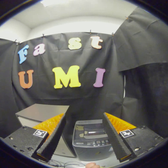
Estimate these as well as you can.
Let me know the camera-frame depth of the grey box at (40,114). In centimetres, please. 42.0
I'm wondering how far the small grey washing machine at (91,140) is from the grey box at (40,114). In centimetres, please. 43.4
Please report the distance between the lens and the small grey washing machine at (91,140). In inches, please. 15.8
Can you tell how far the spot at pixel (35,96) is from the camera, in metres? 0.916
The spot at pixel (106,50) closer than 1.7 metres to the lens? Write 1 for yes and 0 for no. 1
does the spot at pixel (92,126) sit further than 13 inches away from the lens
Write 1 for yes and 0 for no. 1
